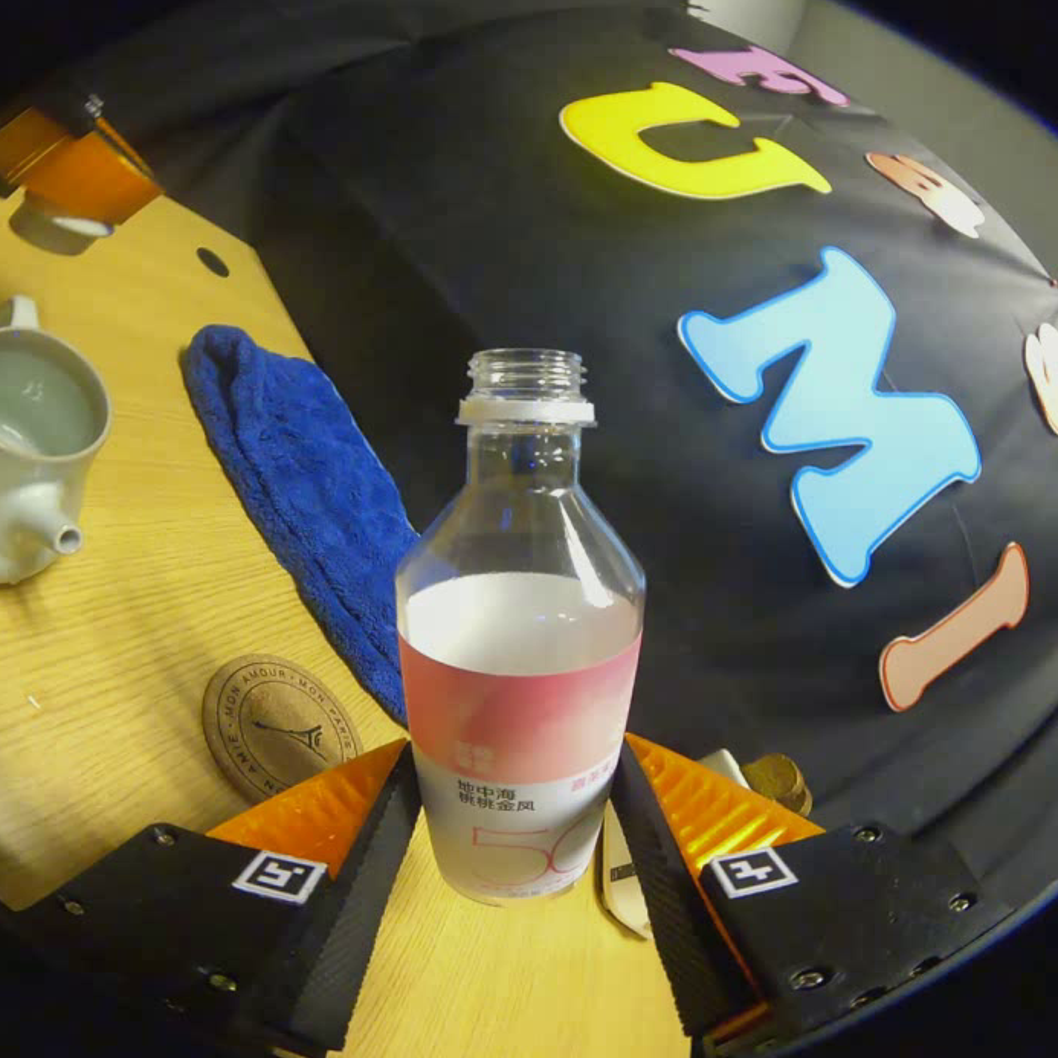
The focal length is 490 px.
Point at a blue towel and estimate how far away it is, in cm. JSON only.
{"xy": [287, 441], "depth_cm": 30.7}
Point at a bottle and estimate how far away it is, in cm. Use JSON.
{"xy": [518, 579], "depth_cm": 9.4}
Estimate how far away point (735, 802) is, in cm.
9.1
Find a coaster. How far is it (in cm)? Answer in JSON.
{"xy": [281, 736], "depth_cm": 17.5}
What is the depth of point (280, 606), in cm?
24.6
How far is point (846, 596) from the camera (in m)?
0.436
